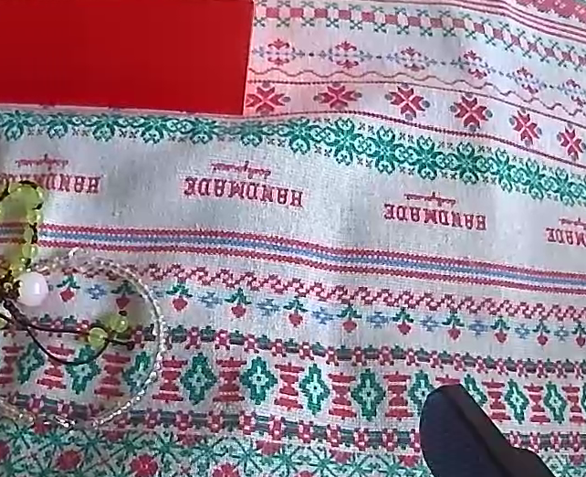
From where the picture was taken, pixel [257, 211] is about 19.0 centimeters away.
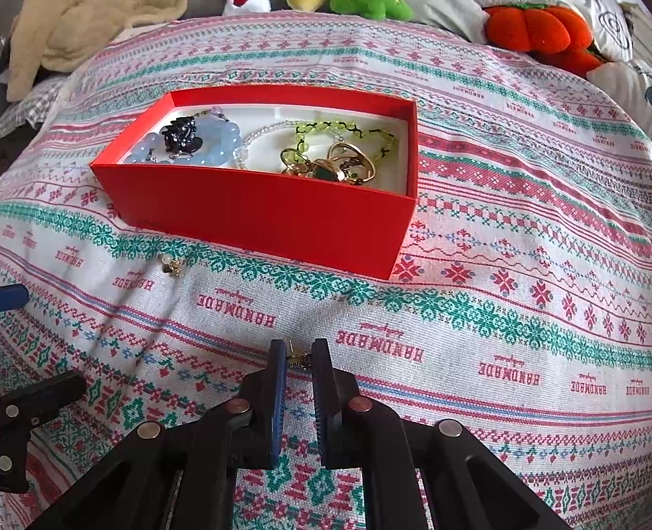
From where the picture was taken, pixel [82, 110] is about 28.2 centimeters away.
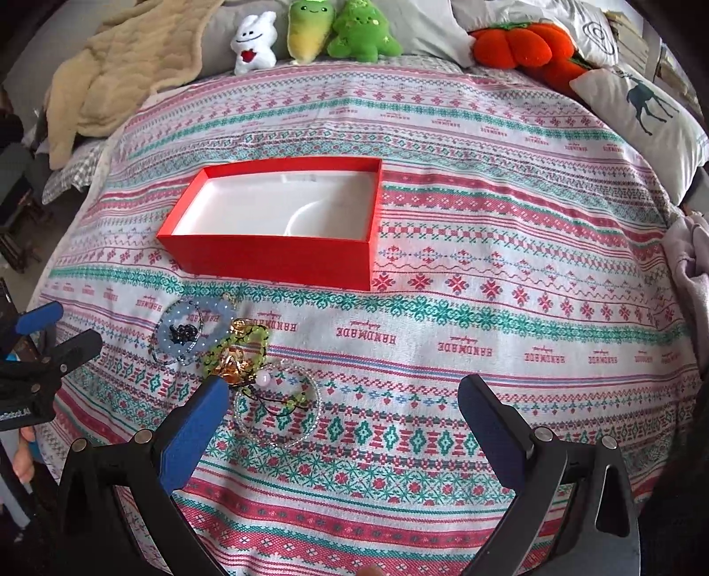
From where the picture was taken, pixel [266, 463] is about 14.2 centimeters away.
